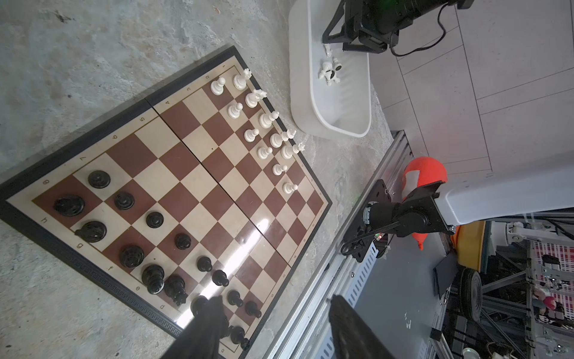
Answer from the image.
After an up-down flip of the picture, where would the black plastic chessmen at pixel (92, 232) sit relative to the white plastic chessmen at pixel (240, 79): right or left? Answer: left
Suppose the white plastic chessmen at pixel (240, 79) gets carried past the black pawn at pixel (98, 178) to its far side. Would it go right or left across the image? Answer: left
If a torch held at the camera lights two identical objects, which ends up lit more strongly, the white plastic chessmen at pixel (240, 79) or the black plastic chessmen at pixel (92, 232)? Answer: the black plastic chessmen
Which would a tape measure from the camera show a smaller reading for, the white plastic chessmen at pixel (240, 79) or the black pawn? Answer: the black pawn
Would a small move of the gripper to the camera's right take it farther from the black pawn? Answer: yes
